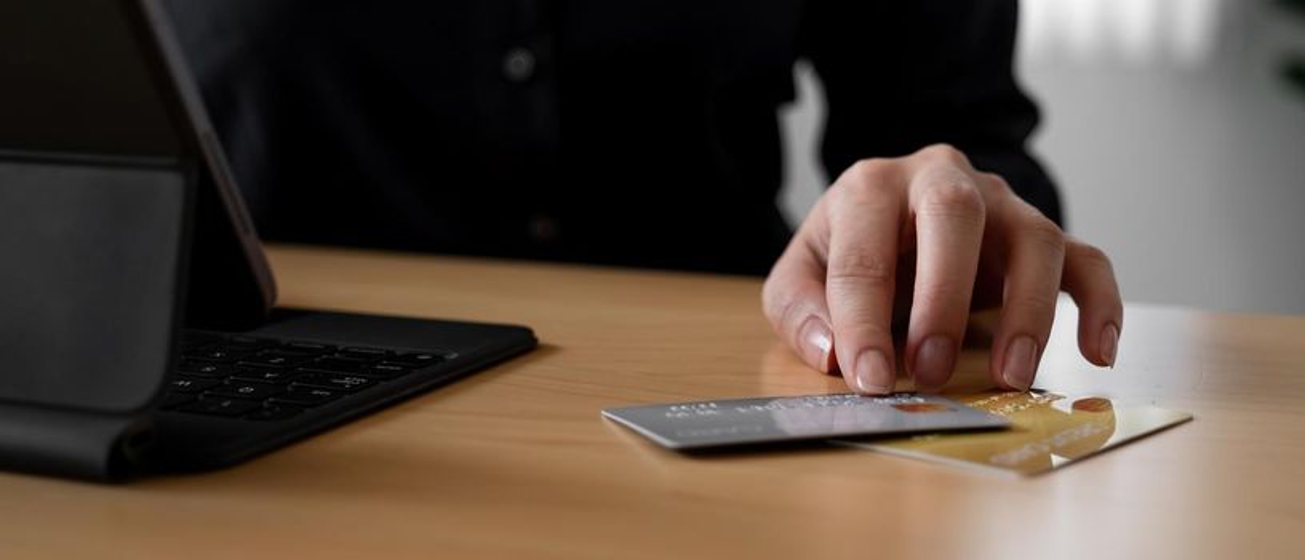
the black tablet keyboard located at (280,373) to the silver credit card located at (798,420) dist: 0.12 meters
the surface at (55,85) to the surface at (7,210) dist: 0.03 meters
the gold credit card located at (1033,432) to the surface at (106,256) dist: 0.19 meters
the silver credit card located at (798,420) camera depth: 0.49 meters
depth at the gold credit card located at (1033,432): 0.49 meters
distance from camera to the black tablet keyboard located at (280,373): 0.52 meters
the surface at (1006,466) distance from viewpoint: 0.46 meters
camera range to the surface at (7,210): 0.45 meters
